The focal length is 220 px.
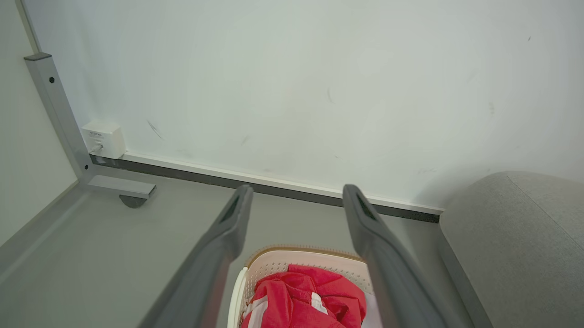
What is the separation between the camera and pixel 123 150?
26.97 inches

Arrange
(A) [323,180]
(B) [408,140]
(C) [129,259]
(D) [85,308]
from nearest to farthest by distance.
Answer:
(D) [85,308] < (C) [129,259] < (B) [408,140] < (A) [323,180]

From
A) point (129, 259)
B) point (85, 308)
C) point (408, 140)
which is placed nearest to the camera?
point (85, 308)

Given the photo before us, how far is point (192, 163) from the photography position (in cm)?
72.1

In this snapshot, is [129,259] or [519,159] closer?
[129,259]

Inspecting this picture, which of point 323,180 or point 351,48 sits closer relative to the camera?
point 351,48

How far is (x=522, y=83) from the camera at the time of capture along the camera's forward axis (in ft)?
1.73

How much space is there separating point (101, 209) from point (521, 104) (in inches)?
46.21

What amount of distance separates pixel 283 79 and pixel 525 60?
579 mm

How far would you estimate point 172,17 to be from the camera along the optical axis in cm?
48.3

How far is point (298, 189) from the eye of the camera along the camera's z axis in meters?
0.76

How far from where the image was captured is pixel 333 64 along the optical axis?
529 mm

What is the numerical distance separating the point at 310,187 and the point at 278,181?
107 millimetres

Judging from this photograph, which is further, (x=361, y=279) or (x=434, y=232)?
(x=434, y=232)

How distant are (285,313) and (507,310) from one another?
45.2 cm

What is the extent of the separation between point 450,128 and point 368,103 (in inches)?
9.84

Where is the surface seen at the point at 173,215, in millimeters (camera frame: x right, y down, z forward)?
(-345, 122, 641)

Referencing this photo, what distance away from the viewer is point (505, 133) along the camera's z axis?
2.008 feet

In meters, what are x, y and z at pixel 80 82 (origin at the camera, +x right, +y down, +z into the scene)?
(-0.577, -0.249, 0.575)

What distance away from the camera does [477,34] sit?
1.560ft

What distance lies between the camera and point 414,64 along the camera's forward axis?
51.9 cm

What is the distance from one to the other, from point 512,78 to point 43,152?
110.6 cm

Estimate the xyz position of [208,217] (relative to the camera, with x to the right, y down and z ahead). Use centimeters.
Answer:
(-24.9, 13.2, 66.0)
